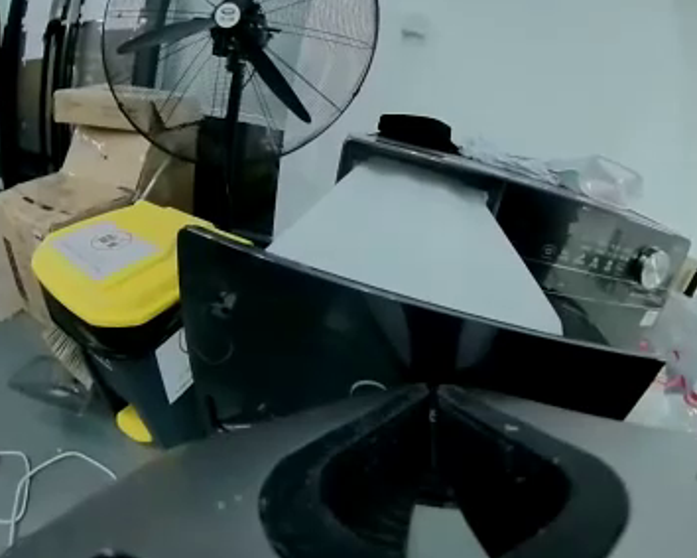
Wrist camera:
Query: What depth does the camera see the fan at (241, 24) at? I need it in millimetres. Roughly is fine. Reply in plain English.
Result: Depth: 641 mm.
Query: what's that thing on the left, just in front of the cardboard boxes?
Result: it's a dark bin with a yellow lid.
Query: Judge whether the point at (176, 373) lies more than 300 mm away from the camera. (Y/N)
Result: Y.
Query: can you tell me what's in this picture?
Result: a wrist or gripper camera view of a cluttered room, with an open dark appliance that has a silver knob, a big fan, a yellow-lidded bin and some cardboard boxes.
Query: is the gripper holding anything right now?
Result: nothing that i can see
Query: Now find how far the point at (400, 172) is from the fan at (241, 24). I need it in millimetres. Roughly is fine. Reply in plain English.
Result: roughly 710 mm
